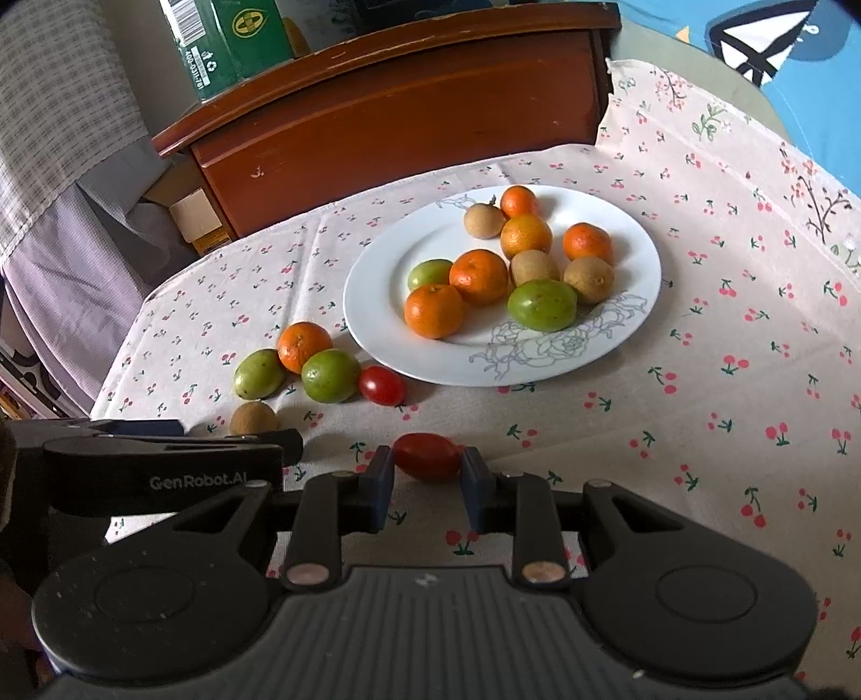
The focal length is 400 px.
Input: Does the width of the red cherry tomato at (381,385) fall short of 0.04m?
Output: yes
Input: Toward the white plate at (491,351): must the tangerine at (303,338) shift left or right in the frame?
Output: right
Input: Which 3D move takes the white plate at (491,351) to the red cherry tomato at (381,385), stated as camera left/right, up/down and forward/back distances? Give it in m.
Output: 0.055m left, 0.017m down, 0.002m back
